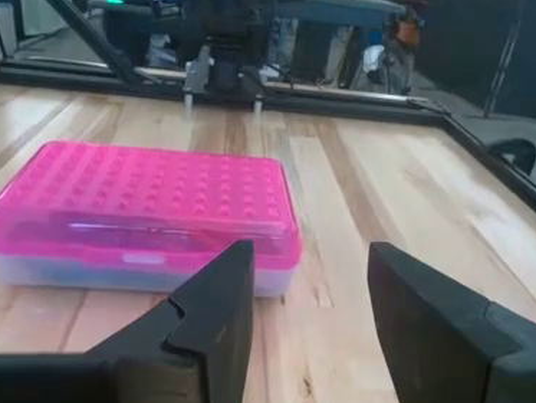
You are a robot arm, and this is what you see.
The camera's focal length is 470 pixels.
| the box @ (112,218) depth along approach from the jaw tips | 7.0 inches |
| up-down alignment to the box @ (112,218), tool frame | 2.9 inches down |
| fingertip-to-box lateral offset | 4.4 inches left |
